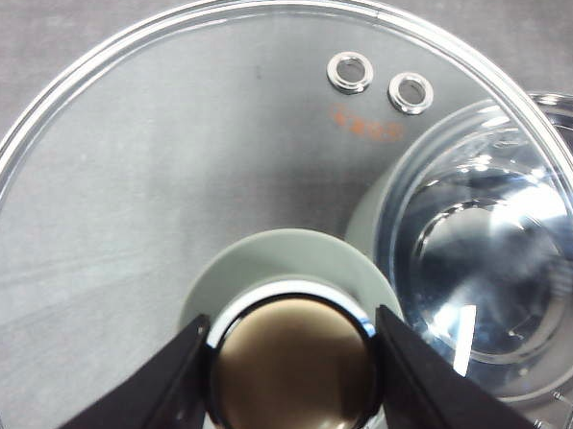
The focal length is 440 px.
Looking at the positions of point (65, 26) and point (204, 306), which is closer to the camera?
point (204, 306)

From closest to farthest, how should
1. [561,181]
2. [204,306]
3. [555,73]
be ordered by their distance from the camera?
1. [204,306]
2. [561,181]
3. [555,73]

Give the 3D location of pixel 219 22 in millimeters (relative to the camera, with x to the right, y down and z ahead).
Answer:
(-23, -67, 153)

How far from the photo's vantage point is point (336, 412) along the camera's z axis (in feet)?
0.345

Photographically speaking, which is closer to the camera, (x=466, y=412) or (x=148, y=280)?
(x=466, y=412)

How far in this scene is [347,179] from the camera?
0.431 metres

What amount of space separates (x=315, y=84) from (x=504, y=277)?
0.260m

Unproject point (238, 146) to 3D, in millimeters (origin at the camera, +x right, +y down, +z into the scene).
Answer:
(-48, -69, 440)

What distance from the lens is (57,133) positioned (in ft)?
1.459

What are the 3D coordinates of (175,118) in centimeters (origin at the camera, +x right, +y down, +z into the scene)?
(-11.2, -9.7, 44.8)

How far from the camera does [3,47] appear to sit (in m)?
0.469

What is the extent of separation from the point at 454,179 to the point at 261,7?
0.261 m

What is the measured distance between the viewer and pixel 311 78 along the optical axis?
1.499 feet

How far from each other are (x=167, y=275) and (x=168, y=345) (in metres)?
0.320

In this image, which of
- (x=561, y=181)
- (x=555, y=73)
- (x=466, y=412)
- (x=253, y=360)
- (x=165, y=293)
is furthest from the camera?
(x=555, y=73)

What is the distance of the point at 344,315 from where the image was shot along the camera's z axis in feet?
0.356

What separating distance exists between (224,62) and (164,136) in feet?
0.331

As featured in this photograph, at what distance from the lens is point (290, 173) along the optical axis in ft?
1.420

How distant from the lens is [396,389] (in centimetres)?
10.1

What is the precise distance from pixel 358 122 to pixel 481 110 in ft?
0.544

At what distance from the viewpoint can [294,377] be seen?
0.347 ft

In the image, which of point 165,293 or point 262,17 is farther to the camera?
point 262,17

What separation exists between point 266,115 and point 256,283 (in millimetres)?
351
